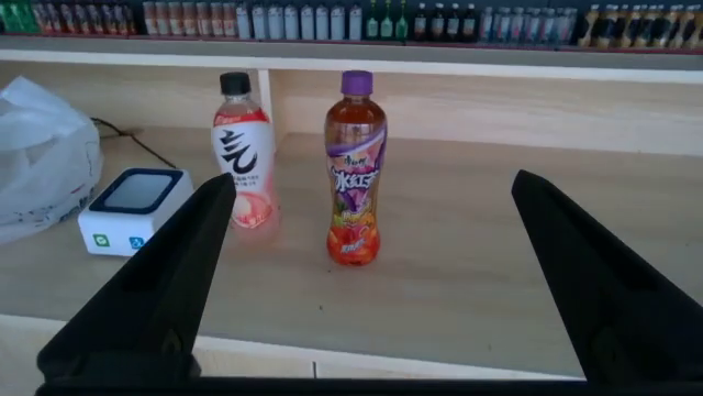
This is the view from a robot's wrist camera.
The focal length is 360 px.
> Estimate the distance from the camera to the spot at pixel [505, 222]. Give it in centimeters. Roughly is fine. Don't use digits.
forty-five centimetres
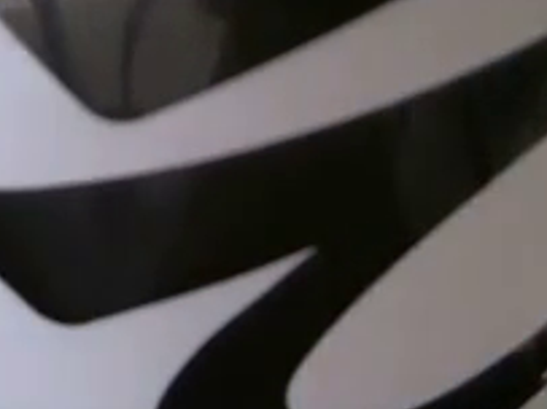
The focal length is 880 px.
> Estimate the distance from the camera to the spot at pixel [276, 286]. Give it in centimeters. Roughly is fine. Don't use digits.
five centimetres
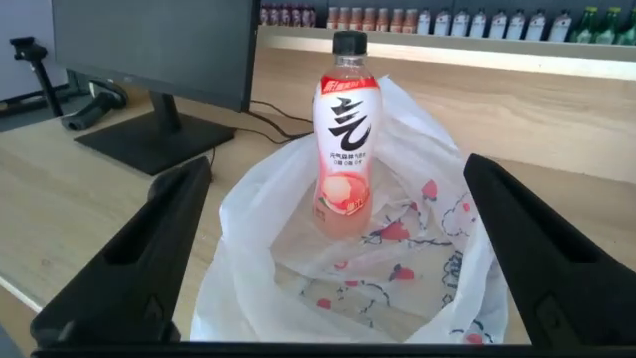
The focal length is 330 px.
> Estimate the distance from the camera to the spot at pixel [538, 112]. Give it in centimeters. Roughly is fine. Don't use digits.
forty-two centimetres
